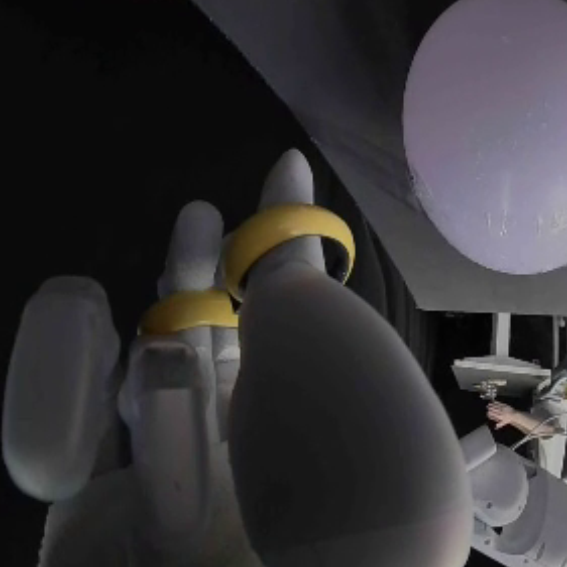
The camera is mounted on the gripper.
<question>Distance of the spot at pixel [136, 227] from the lens?</question>
<answer>46.1 centimetres.</answer>
<question>Find the depth of the spot at pixel [154, 245].</question>
<answer>49.1 centimetres.</answer>
<question>what is distance of the spot at pixel [446, 208] to the camera</question>
<answer>15.5 centimetres.</answer>
<question>From where this photo was taken, how far away is the spot at pixel [432, 184]?</question>
<answer>15.7 centimetres.</answer>
